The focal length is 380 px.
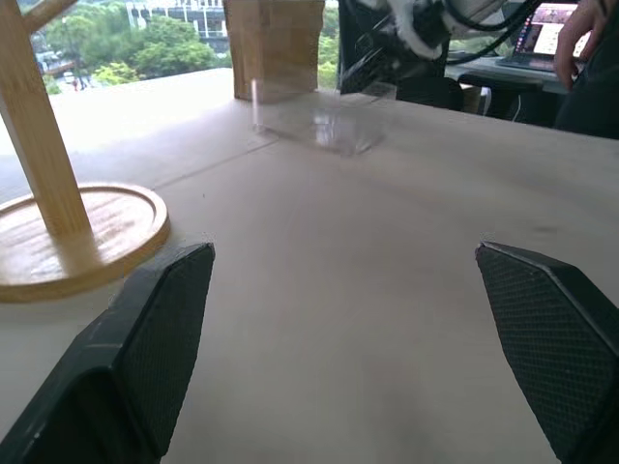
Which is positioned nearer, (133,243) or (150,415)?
(150,415)

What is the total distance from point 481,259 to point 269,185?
234 mm

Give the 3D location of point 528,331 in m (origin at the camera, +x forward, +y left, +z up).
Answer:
(0.078, -0.045, -0.020)

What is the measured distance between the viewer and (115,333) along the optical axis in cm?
6.0

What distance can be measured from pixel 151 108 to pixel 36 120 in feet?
1.083

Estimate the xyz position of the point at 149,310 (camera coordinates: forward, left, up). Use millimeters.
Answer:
(65, 27, -13)

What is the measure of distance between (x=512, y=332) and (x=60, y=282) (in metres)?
0.205

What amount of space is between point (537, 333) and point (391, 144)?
0.354 meters

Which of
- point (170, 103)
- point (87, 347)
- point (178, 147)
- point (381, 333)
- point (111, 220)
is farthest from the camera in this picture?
point (170, 103)

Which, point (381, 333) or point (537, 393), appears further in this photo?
point (381, 333)

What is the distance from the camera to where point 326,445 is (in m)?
0.128

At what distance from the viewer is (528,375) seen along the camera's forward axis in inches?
3.09

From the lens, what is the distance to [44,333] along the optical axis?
0.569 feet

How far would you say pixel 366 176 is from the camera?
1.113ft

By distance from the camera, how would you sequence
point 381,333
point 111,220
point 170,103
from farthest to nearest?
point 170,103 → point 111,220 → point 381,333

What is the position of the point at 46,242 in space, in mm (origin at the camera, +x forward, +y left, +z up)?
(222, 154, -6)

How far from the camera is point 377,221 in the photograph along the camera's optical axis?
0.870 ft

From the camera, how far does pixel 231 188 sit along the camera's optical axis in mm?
310

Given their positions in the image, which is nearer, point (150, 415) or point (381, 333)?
point (150, 415)

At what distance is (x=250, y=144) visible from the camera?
1.319ft

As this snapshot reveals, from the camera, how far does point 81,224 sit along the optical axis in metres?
0.243
